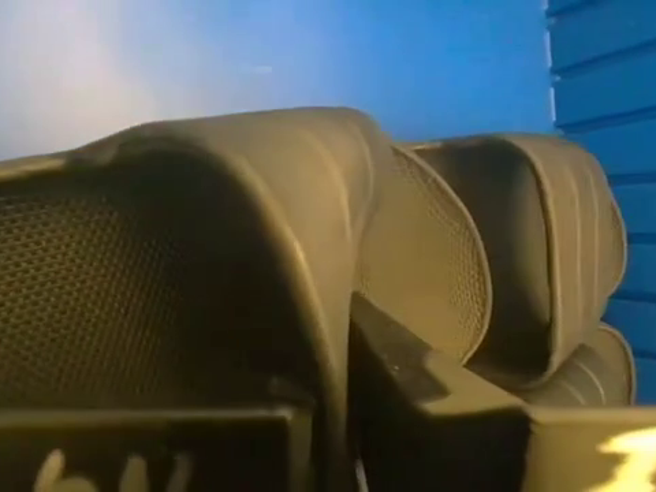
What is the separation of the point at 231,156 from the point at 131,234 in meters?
0.027

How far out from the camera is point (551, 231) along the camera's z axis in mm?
171

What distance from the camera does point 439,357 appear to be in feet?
0.244

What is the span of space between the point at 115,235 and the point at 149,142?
20 millimetres

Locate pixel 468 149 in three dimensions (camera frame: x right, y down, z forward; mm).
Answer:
(53, -37, 173)

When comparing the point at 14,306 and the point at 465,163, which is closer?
the point at 14,306

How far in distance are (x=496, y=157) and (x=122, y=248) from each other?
13.9 centimetres

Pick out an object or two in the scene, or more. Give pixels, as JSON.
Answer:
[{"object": "slide", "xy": [200, 260]}]

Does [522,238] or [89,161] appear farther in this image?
[522,238]

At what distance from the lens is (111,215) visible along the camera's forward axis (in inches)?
3.25

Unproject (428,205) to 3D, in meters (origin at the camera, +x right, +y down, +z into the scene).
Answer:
(0.034, -0.014, 0.156)

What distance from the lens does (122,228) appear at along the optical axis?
8.3 cm

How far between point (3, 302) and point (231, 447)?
68 millimetres

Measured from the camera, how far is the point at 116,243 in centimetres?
8.4

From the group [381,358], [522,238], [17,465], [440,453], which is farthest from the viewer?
[522,238]

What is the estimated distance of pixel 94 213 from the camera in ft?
0.269

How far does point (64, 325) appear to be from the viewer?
0.269ft

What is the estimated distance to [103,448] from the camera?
0.033 meters
